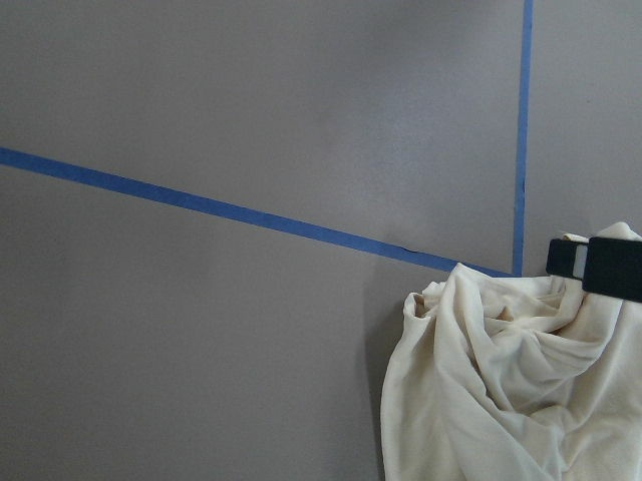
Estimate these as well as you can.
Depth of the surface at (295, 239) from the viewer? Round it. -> Close to 32 centimetres.
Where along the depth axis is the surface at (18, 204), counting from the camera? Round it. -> The surface at (18, 204) sits about 27 centimetres away.
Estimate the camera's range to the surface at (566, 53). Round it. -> Close to 44 centimetres.
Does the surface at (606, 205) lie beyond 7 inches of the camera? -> Yes.
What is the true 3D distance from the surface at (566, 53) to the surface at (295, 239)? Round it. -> I get 33 centimetres.
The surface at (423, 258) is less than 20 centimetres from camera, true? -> No.
